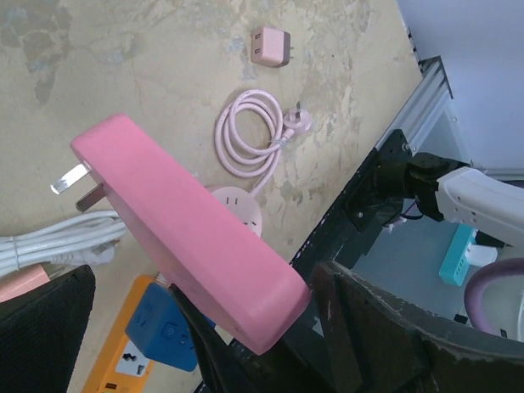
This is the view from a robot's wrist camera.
Question: In a mirror-image copy of this photo, is the pink socket block at (242, 284) to the right or left of the orange power strip at (111, 390)?
Answer: left

Question: With a gradient filter shading the lower part of the frame, which of the orange power strip at (111, 390) or the pink socket block at (242, 284) receives heavier shading?
Answer: the orange power strip

Question: With columns numbered from the right edge, is the column shift that would bring the orange power strip at (111, 390) to the centre negative or positive?
Answer: negative

